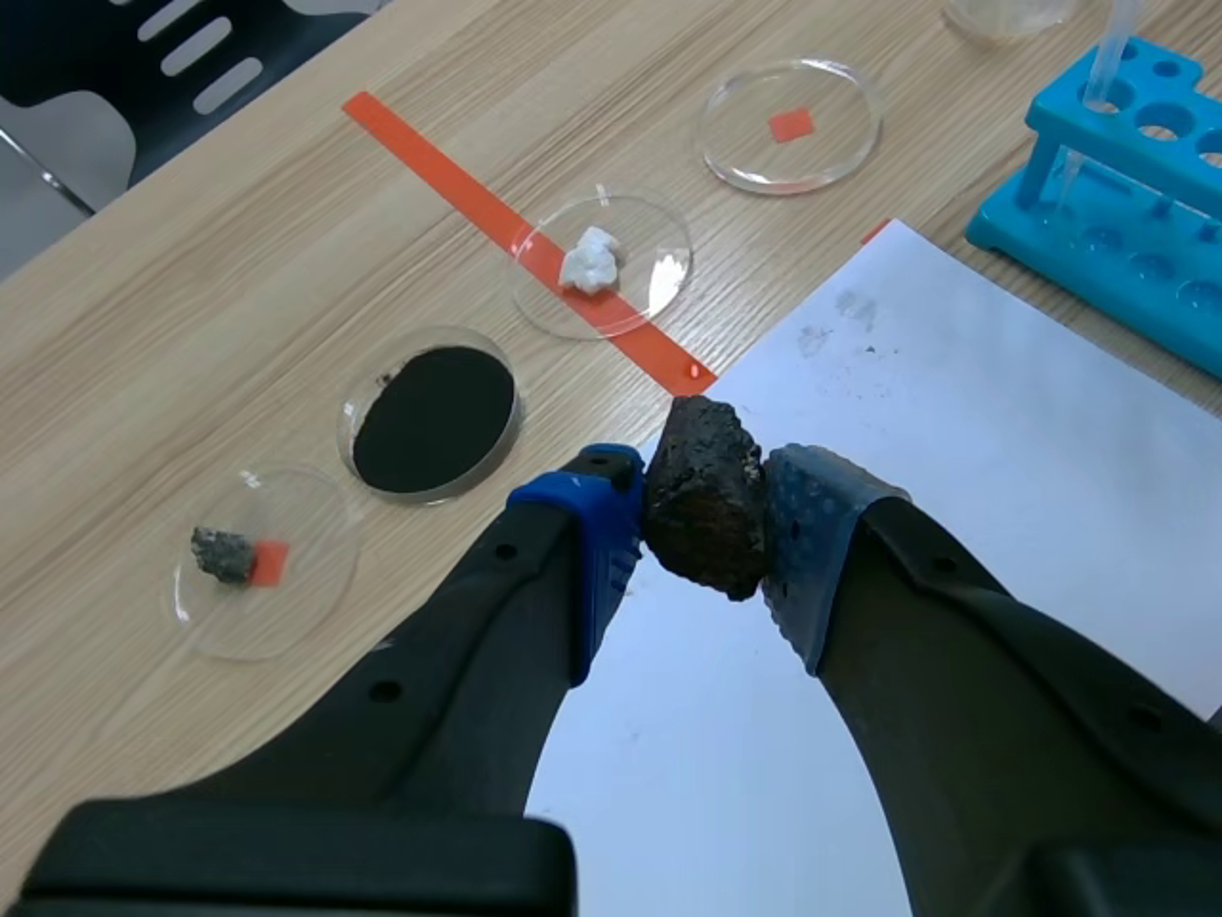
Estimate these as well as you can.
Distance of the white paper from the lens? A rough figure will do.
263 millimetres.
what length is the rough dark brown mineral at (707, 476)
A rough figure will do.
38 millimetres.
Calculate the distance from the darker mineral at (222, 553) to the white paper at (707, 782). A rough figure will do.
224 millimetres.
Would you say the rough dark brown mineral at (707, 476) is wider than 10 millimetres? Answer yes or no.
Yes.
What's the camera depth reading for the darker mineral at (222, 553)? A rough figure will do.
323 millimetres.
closer to camera: the rough dark brown mineral at (707, 476) or the petri dish at (787, 125)?
The rough dark brown mineral.
